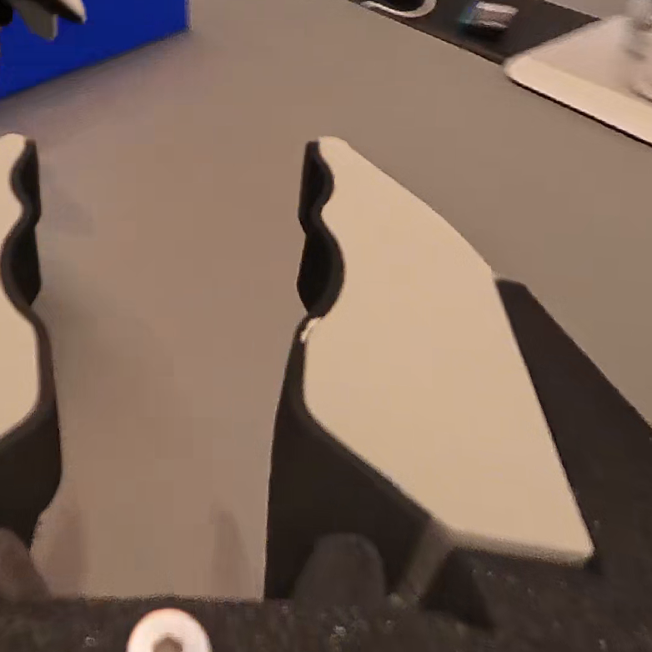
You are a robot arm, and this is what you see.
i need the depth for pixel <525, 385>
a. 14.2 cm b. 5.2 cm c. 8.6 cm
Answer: c. 8.6 cm
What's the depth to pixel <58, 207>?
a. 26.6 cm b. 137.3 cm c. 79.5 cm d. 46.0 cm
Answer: d. 46.0 cm
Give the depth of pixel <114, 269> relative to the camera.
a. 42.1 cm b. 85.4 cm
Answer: a. 42.1 cm
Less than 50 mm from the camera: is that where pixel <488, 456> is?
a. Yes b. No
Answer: b. No
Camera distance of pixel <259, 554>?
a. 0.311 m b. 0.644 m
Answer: a. 0.311 m
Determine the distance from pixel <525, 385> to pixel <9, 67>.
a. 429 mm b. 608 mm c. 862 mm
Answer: b. 608 mm
